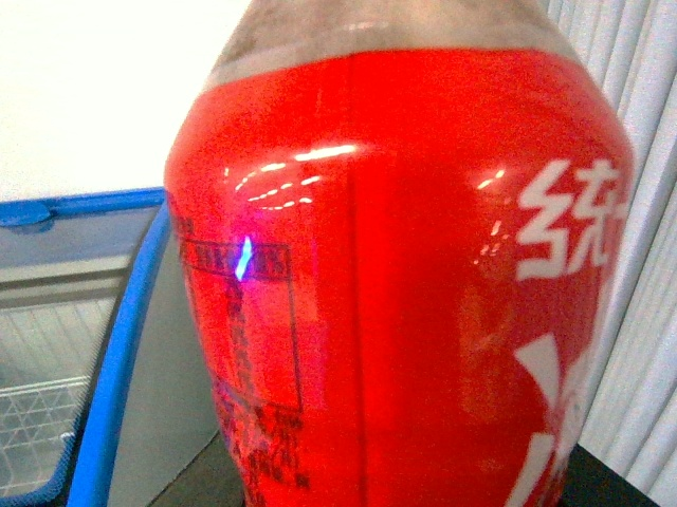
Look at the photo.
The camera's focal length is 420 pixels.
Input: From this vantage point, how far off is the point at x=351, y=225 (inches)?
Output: 2.6 in.
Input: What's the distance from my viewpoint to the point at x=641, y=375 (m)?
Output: 0.388 m.
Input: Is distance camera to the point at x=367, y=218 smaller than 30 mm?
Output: No.
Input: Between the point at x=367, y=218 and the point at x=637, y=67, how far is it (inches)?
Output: 15.8 in.
